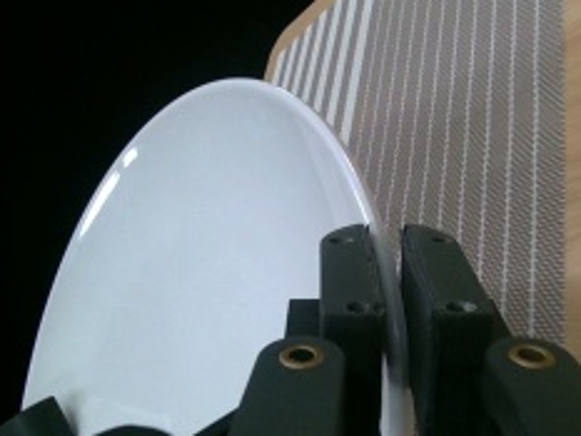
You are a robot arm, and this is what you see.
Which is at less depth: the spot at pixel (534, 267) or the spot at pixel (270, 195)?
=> The spot at pixel (270, 195).
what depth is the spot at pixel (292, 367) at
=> Approximately 6.4 cm.
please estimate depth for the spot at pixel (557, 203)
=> Approximately 19.4 cm.
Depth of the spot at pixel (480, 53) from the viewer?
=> Approximately 26.7 cm.
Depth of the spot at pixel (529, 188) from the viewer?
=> Approximately 20.8 cm.
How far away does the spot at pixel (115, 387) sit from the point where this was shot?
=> Approximately 20.4 cm.
